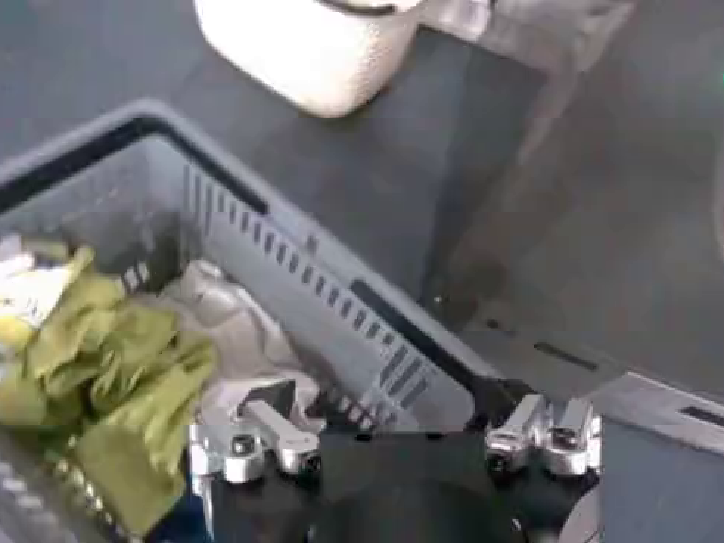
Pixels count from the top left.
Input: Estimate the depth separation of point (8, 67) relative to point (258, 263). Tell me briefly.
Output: Point (8, 67) is farther by 30 cm.
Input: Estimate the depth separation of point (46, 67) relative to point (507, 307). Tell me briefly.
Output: Point (46, 67) is farther by 26 cm.
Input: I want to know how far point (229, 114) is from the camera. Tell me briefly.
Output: Point (229, 114) sits about 86 cm away.
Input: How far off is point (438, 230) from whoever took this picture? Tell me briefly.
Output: Approximately 80 cm.
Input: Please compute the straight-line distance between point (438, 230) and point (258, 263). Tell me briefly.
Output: 37 cm or so.
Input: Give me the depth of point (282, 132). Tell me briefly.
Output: That's 86 cm.
